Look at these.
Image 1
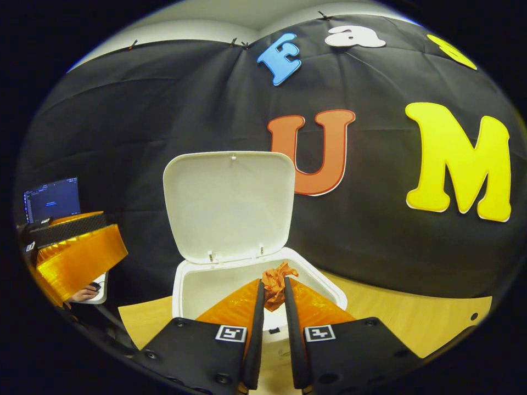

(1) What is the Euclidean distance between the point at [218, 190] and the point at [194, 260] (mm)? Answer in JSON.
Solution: {"answer_mm": 134}
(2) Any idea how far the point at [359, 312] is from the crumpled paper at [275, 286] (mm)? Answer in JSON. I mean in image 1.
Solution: {"answer_mm": 433}
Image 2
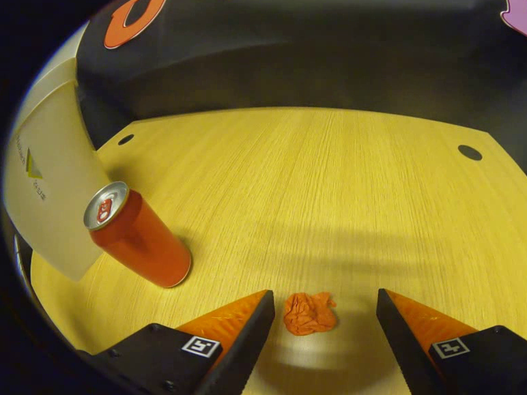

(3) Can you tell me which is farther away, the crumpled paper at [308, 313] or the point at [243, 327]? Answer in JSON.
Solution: {"answer": "crumpled paper at [308, 313]"}
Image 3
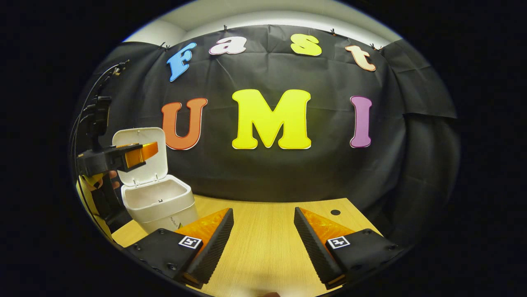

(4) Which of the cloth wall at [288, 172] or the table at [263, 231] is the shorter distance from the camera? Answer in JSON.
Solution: {"answer": "table"}
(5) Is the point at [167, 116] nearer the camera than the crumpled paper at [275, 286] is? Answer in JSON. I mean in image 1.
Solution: {"answer": false}
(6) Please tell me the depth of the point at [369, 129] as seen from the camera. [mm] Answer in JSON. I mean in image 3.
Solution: {"answer_mm": 534}
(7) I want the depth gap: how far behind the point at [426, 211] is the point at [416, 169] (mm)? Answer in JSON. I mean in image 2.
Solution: {"answer_mm": 52}
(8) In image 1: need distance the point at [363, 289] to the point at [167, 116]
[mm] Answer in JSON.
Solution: {"answer_mm": 1031}
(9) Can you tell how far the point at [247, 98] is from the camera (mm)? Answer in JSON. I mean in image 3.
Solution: {"answer_mm": 543}
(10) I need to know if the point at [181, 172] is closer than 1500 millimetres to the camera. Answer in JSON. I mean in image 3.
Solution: {"answer": true}
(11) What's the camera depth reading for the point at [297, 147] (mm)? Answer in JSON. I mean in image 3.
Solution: {"answer_mm": 574}
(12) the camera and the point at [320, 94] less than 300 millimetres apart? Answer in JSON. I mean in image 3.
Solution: {"answer": false}
